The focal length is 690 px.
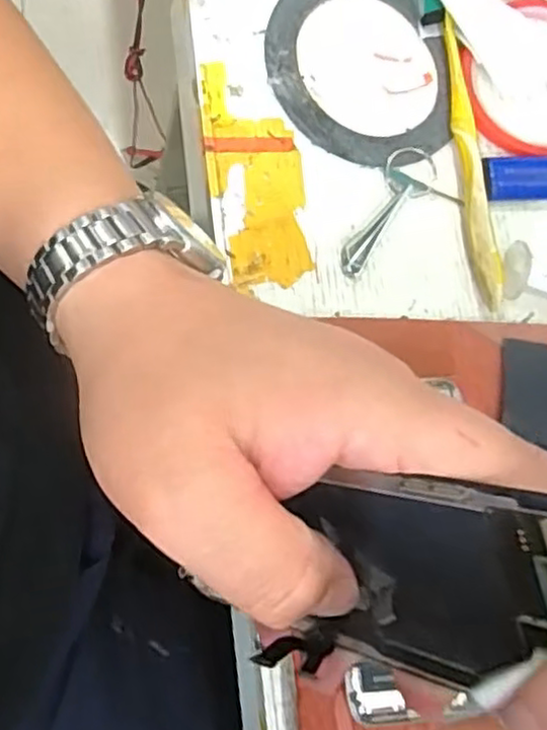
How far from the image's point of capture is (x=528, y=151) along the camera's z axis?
391 mm

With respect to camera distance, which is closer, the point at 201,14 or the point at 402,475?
the point at 402,475

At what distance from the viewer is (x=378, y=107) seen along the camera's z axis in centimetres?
37.9

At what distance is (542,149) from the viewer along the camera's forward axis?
0.39 m

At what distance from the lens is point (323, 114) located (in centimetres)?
37.2

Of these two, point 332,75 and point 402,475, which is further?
point 332,75

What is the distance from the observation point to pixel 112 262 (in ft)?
0.69

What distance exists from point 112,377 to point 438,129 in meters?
0.27

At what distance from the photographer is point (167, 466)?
6.76 inches

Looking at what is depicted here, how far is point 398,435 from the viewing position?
0.17m

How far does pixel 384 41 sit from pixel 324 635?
0.995 ft

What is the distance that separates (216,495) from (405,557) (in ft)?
0.18

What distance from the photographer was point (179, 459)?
0.17 m

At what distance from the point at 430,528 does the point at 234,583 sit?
0.05 m

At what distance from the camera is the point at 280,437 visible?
0.577 feet

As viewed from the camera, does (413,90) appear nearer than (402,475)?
No

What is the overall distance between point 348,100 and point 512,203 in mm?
105

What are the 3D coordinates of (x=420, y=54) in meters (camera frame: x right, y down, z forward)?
(0.082, -0.177, 0.385)

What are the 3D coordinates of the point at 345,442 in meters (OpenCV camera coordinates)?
(0.015, 0.016, 0.174)

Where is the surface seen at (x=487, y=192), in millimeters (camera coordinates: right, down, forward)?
(113, -96, 386)

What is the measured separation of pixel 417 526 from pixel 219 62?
275mm
